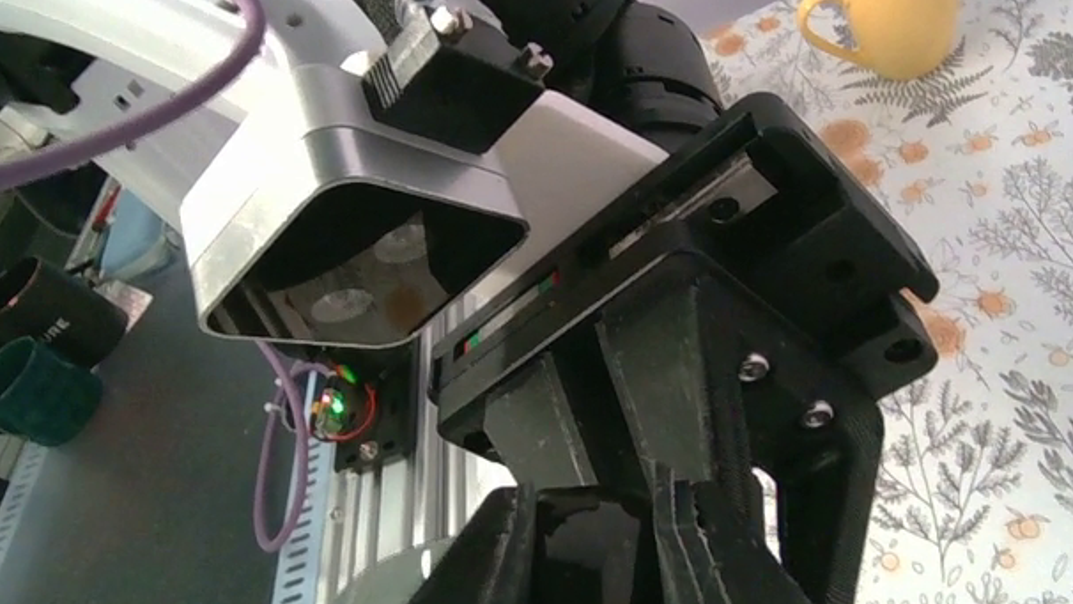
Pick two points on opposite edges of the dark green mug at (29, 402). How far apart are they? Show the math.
Physical size ≈ 8.7 cm
Opposite edges: (16, 434), (53, 349)
Size in pixels = √((53 − 16)² + (434 − 349)²) = 93 px
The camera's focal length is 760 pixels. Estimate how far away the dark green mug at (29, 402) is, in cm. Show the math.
Depth = focal length × physical size ÷ size in pixels = 760 × 8.7 ÷ 93 = 71.1 cm
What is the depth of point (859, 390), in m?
0.157
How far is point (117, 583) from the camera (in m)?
0.626
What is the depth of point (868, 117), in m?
0.584
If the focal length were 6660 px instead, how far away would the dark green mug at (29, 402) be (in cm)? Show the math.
Depth = focal length × physical size ÷ size in pixels = 6660 × 8.7 ÷ 93 = 623.0 cm
